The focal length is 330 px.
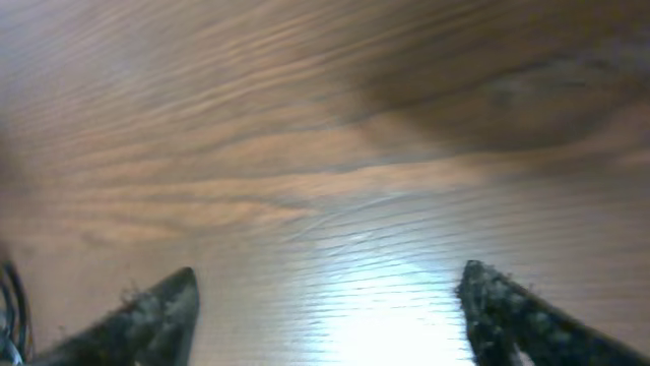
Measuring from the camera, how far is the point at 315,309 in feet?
0.645

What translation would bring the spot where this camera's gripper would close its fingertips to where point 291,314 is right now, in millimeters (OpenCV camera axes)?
(-18, 47, 108)

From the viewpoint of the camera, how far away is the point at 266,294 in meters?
0.208

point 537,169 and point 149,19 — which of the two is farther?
point 149,19

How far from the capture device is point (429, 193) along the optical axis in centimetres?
17.0

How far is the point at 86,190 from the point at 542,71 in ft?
1.025

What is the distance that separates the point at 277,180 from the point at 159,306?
0.132m

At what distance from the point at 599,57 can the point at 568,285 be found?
0.336 ft

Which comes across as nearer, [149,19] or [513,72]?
[513,72]

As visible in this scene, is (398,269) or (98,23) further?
(98,23)

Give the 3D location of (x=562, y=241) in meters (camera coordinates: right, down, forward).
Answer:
(0.111, 0.028, 0.151)

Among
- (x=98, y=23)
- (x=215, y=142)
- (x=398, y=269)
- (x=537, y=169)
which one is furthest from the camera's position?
(x=98, y=23)

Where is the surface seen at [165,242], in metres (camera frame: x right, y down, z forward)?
(-0.112, 0.043, 0.234)

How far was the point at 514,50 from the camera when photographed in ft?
0.499

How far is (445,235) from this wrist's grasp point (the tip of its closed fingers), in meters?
0.097

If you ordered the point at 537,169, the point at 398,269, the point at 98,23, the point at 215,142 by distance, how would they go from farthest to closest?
the point at 98,23
the point at 215,142
the point at 398,269
the point at 537,169

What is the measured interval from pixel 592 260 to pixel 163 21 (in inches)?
11.08

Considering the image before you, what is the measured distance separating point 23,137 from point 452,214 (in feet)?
1.140

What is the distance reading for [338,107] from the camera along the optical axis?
18.3cm

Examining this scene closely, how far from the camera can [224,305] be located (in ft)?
0.720

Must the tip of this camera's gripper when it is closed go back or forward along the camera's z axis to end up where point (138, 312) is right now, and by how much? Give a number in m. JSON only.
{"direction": "back", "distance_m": 0.029}

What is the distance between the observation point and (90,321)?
0.877 feet

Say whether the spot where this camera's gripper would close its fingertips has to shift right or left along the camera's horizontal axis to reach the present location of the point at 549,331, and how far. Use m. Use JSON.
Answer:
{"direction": "right", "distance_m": 0.041}

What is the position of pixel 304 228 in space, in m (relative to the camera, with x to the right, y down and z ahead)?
(-0.011, 0.028, 0.196)

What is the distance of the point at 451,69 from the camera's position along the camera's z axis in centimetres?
16.2

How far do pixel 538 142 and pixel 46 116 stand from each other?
351 millimetres

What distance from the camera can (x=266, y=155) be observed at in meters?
0.201
